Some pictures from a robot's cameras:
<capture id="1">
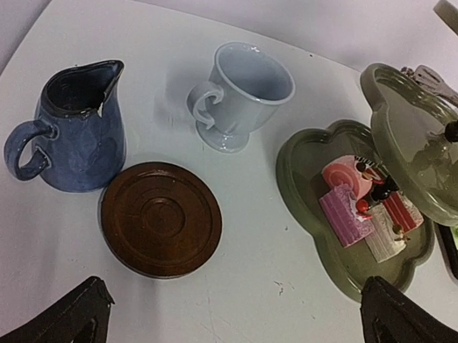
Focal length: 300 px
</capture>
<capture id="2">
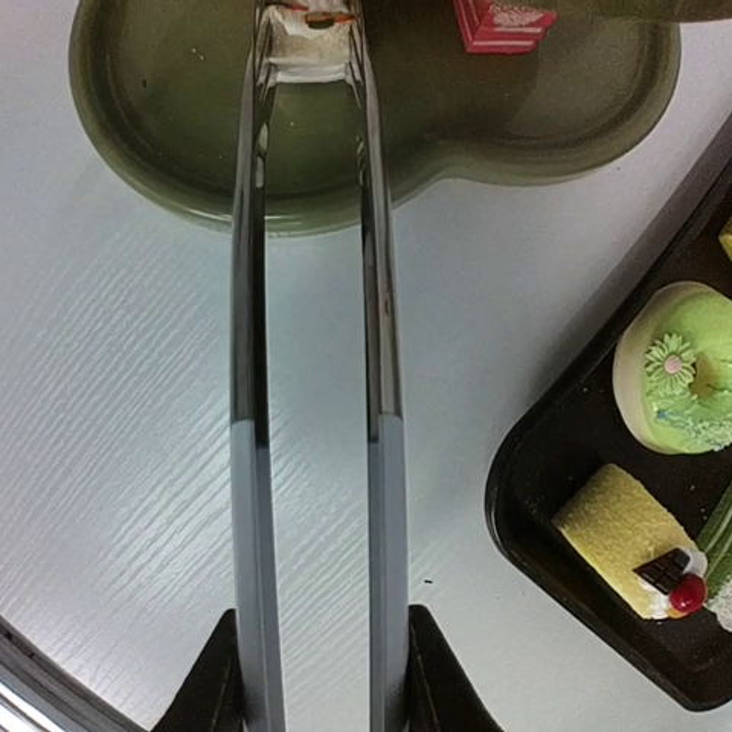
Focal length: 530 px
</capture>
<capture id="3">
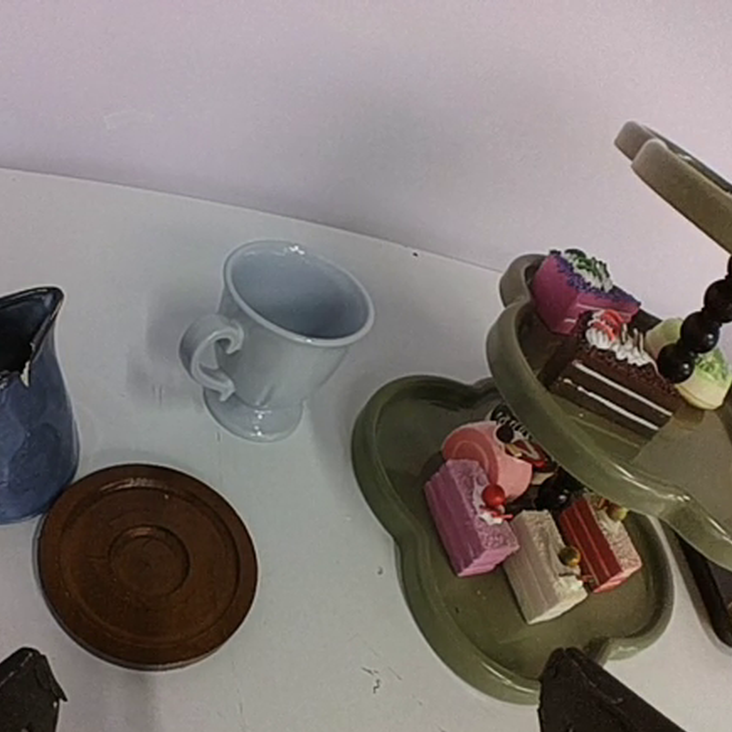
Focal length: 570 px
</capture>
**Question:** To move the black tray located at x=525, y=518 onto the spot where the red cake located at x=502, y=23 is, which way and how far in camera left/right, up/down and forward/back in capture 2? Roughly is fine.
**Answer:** Left 2 cm, up 18 cm and back 5 cm

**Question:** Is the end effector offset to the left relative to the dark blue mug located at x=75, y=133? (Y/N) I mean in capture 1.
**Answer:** N

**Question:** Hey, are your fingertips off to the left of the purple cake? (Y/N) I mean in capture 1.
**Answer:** Y

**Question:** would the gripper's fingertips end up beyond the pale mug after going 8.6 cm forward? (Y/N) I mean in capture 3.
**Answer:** N

